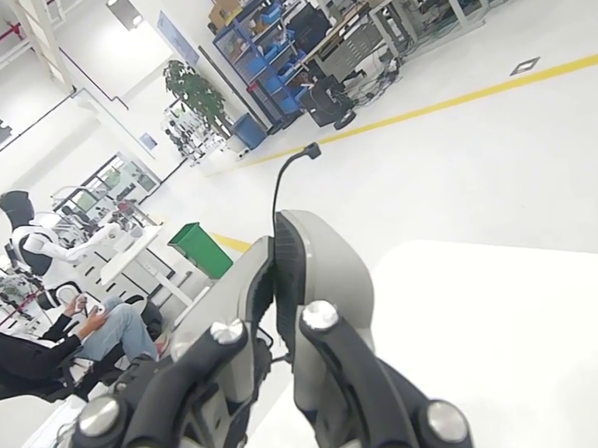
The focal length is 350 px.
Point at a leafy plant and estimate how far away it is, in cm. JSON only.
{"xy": [182, 81], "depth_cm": 524.5}
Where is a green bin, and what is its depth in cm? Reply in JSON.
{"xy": [192, 241], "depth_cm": 257.7}
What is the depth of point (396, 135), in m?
2.485
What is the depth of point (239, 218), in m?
3.494
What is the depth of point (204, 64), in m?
4.904
